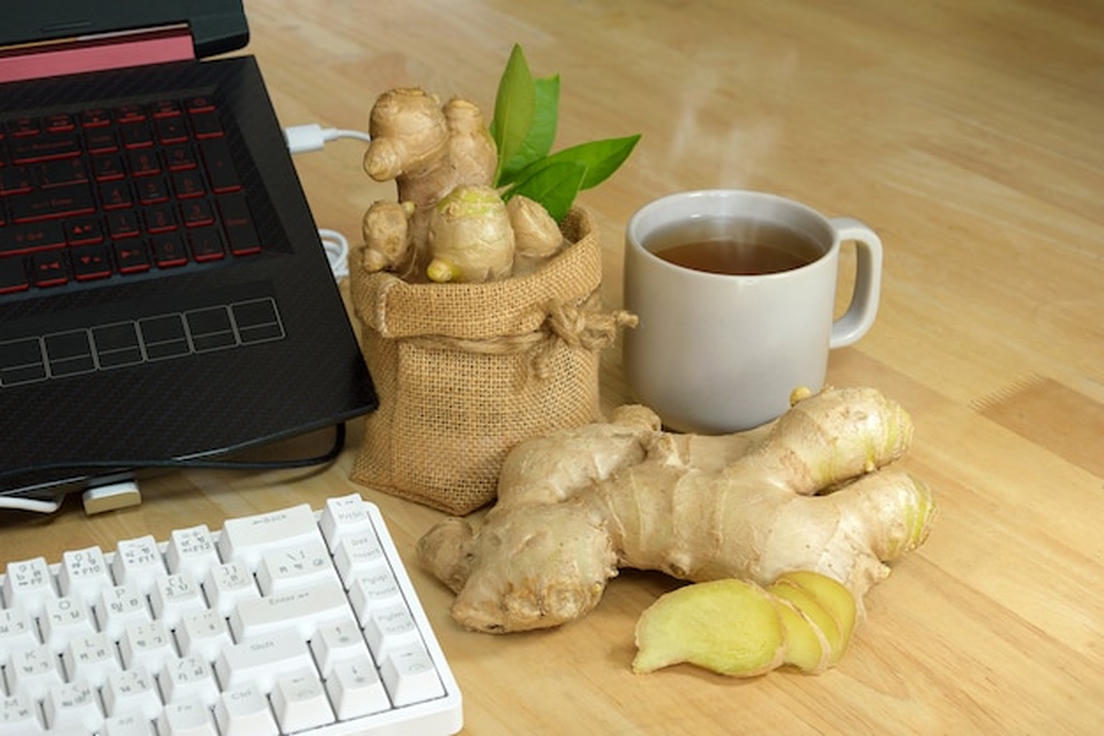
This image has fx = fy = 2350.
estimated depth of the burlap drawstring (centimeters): 89.7
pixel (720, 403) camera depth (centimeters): 94.8
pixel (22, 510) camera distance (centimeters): 91.1
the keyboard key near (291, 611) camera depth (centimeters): 81.1
